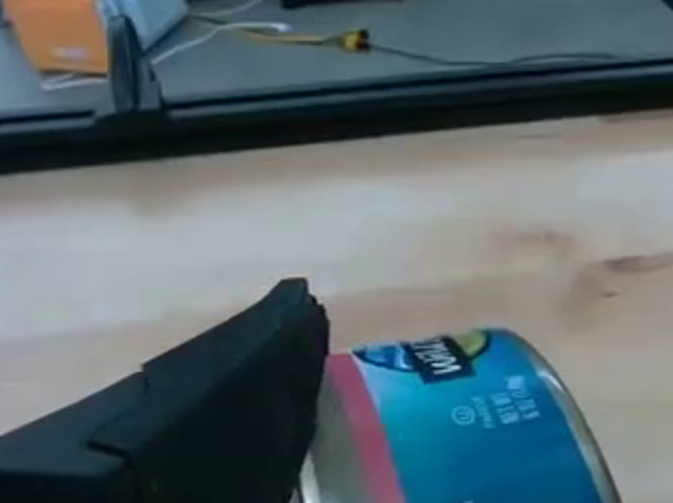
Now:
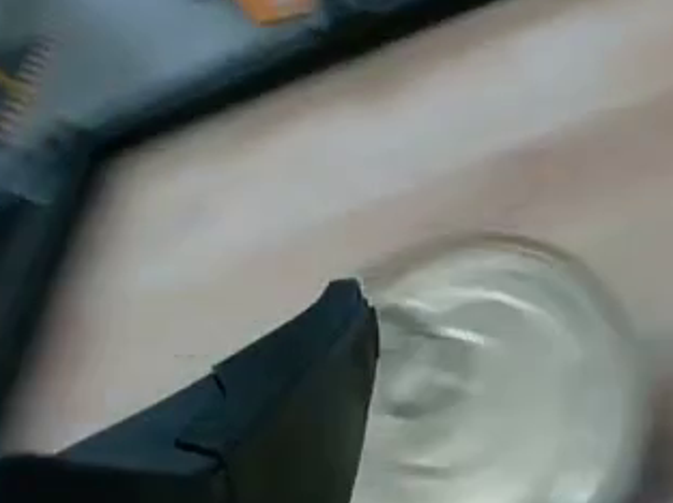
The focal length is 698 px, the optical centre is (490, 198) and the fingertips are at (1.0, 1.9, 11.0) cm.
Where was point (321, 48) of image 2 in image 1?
[99, 139]
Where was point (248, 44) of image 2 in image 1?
[14, 104]
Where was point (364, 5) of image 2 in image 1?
[161, 105]
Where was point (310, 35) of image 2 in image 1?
[90, 119]
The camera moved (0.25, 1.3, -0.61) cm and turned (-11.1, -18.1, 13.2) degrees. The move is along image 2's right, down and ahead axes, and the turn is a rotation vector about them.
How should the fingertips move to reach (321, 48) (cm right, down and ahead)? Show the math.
In image 1: (99, 139)
Lens distortion: small
With the camera's turn undone = (99, 139) rotated by (11.1, 18.1, -13.2) degrees = (328, 74)
Shift in y = 74 - 48 = 26 px
Pixels from centre = 74 - 198 = -124 px
Depth = (focal length · move down - pixels from centre · move ahead) / shift = (698 · 1.3 - (-124) · (-0.61)) / 26 = (907.4 - 75.64) / 26 = 831.76 / 26 = 32.0 cm
Right of the camera = (x - centre x) · depth / focal length = (321 - 490) · 32.0 / 698 = -7.7 cm
Down from the camera = (y - centre y) · depth / focal length = (48 - 198) · 32.0 / 698 = -6.9 cm
From the fingertips = (right, down, depth) - fingertips = (-7.7, -6.9, 32.0) - (1.0, 1.9, 11.0) = (-8.7, -8.8, 21.0) cm
Is that point where the fingertips would close? no
